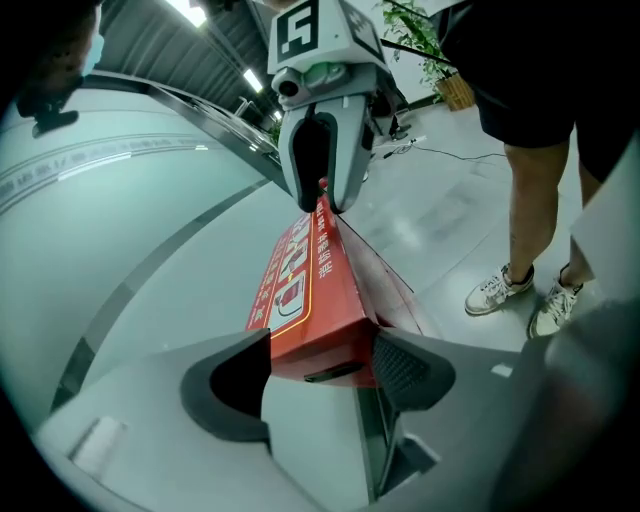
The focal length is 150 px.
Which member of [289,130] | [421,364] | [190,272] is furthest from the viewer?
[190,272]

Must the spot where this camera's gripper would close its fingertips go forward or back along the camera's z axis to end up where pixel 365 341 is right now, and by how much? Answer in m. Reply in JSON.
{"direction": "back", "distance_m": 0.027}

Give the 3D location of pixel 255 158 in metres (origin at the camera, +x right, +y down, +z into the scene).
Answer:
(-0.529, -0.788, 1.064)

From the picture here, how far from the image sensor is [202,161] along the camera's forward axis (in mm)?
572

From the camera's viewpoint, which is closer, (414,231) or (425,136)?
(414,231)

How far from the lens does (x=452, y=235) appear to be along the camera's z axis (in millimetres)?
529

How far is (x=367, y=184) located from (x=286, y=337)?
1732mm

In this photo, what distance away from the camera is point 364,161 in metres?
0.110

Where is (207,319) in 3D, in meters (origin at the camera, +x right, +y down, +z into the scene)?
(-0.213, 0.125, 0.234)

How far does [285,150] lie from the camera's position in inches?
5.51

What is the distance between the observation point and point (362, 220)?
1.198 meters

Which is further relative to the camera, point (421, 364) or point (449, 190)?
point (449, 190)

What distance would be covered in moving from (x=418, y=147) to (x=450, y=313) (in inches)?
59.53

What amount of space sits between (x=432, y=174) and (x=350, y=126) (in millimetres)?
1119

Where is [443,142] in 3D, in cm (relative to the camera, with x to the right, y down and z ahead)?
(102.3, -92.6, 86.2)

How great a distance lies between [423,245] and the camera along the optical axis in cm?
63.4

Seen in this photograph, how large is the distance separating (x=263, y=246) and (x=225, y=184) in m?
0.393

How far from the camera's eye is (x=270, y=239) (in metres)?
0.575

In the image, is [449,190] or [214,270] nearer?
[214,270]

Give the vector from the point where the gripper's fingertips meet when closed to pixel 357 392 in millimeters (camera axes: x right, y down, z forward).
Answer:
(86, 294, 183)

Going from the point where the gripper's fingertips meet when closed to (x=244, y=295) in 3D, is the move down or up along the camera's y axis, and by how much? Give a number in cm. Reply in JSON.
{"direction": "down", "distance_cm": 4.6}

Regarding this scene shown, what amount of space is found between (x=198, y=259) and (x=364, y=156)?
0.385 meters

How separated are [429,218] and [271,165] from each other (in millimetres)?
1212

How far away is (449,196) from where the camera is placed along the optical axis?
0.627 meters

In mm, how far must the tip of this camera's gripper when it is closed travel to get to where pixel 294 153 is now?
162

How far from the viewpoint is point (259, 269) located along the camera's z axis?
426mm

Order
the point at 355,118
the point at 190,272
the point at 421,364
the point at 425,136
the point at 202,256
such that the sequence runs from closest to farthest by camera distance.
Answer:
the point at 421,364, the point at 355,118, the point at 190,272, the point at 202,256, the point at 425,136
